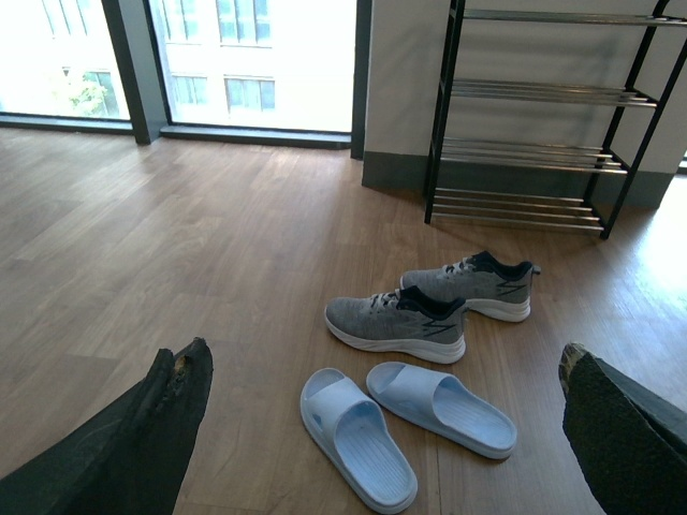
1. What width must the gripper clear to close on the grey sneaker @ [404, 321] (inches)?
Approximately 4.2 in.
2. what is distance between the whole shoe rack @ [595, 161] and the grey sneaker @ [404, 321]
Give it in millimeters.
About 863 mm, straight-line.
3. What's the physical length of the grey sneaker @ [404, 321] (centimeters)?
It measures roughly 25.0 cm.
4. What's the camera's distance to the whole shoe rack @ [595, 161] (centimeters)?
It's 120.8 cm away.
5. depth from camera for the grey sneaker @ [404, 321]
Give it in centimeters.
Maybe 73.9 cm.
